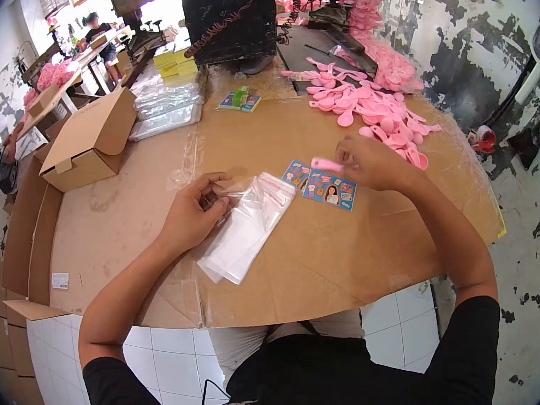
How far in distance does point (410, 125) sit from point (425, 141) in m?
0.057

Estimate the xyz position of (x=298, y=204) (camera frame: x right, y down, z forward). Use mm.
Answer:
(48, 3, 369)

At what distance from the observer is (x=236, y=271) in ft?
1.068

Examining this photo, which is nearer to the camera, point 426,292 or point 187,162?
point 187,162

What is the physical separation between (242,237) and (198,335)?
1010 mm

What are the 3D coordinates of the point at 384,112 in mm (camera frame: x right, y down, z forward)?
(266, -208, 425)

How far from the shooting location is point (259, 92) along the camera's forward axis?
0.527m

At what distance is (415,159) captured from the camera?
37.2 centimetres

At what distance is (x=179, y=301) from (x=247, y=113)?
1.386 feet

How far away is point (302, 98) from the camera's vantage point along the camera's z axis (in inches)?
19.87

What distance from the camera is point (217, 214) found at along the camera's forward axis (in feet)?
1.050

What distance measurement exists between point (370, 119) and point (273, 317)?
1.469ft

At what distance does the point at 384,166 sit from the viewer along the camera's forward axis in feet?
0.927

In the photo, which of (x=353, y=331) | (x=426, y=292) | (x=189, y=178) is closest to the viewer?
(x=189, y=178)

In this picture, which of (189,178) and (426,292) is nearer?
(189,178)

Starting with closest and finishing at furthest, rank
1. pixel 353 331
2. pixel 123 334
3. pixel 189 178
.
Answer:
pixel 123 334
pixel 189 178
pixel 353 331

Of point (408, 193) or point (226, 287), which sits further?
point (226, 287)

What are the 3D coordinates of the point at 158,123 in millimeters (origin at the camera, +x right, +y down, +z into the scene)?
(-299, -210, 497)

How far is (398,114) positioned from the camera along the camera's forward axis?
0.427 m

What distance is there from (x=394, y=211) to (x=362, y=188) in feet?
0.248

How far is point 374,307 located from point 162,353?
4.186 feet

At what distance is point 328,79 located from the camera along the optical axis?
0.497m

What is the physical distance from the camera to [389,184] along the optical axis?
11.00 inches
